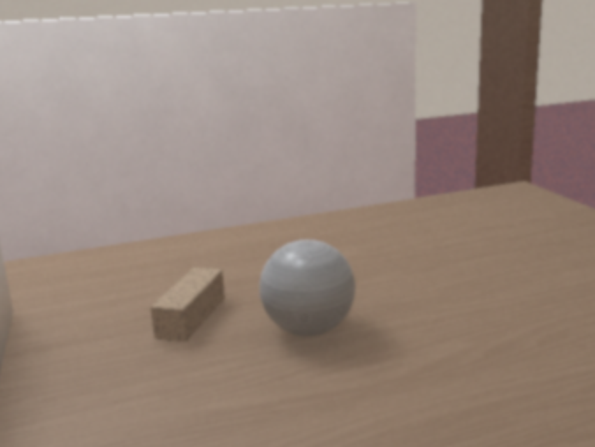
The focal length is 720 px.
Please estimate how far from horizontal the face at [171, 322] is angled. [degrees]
90 degrees
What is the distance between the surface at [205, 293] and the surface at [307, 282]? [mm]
98 millimetres
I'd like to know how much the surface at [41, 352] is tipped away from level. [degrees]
0 degrees
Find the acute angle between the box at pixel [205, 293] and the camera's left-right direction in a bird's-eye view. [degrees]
74 degrees
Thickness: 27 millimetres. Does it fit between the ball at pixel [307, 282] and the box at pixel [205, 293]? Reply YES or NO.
YES
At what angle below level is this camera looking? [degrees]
19 degrees
